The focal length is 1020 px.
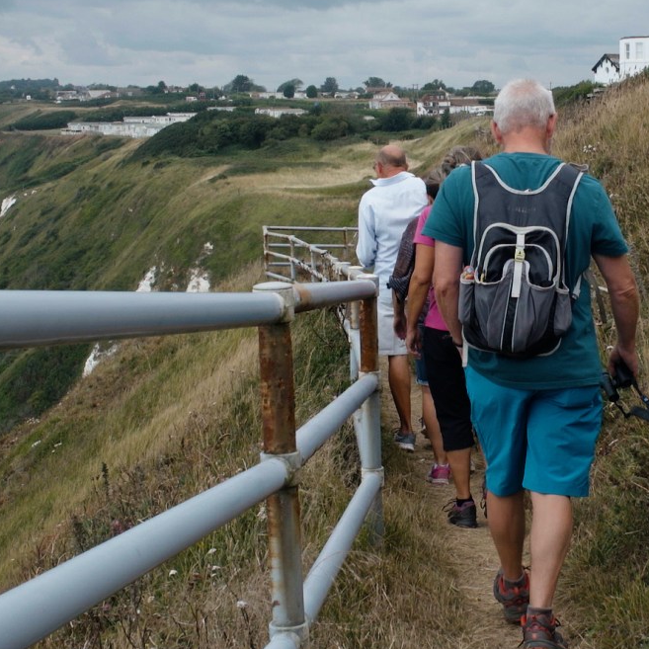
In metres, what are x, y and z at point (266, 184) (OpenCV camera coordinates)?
(-3.51, -8.45, 61.12)

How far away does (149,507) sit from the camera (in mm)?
4711

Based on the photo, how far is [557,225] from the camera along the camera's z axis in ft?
10.00

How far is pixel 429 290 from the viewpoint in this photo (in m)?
4.81

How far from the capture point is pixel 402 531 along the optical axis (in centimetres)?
401

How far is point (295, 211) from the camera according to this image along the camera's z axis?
4532 cm

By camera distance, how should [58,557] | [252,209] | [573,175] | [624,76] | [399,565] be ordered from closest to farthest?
[573,175] < [399,565] < [58,557] < [624,76] < [252,209]

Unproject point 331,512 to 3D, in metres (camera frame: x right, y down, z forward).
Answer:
(0.03, 0.72, 3.93)

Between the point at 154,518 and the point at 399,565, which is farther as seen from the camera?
the point at 399,565

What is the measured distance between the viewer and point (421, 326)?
501 centimetres

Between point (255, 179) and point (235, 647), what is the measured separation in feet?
205

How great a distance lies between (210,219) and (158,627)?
5069cm

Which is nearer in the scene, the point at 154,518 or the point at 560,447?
the point at 154,518

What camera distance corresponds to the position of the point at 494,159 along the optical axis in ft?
10.5

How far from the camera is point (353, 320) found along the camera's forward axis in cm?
402

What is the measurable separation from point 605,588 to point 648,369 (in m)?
1.23

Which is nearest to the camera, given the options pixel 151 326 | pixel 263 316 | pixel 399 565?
pixel 151 326

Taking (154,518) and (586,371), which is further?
(586,371)

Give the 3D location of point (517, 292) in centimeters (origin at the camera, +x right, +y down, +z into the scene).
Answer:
(57, -9, 302)

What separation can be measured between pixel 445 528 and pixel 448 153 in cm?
188

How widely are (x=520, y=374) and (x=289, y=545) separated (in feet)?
3.78

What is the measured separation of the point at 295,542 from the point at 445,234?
129cm

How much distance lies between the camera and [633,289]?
3.28 metres
